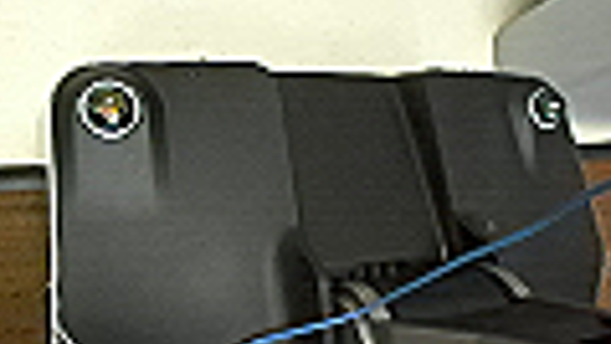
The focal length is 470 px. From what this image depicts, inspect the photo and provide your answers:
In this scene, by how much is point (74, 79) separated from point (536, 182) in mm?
541

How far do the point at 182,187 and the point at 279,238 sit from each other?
105 millimetres

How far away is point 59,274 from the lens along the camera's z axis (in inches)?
14.90

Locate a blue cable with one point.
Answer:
(433,274)

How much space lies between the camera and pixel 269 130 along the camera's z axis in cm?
48.0

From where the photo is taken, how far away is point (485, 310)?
0.382 metres

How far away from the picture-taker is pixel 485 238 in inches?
21.29

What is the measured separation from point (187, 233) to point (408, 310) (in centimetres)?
20.6

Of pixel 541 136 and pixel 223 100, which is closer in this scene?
pixel 223 100

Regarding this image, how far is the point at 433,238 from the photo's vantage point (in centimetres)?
54.6

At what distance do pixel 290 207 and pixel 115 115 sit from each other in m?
0.184

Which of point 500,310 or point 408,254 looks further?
point 408,254

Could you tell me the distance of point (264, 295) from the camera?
424mm

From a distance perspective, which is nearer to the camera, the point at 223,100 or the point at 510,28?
the point at 223,100

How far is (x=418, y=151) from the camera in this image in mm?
578

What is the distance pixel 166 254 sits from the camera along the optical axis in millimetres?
414

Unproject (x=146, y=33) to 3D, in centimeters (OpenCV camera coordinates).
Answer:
(-25.1, -21.8, 73.6)

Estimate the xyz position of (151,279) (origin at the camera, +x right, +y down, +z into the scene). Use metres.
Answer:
(-0.136, 0.096, 0.403)
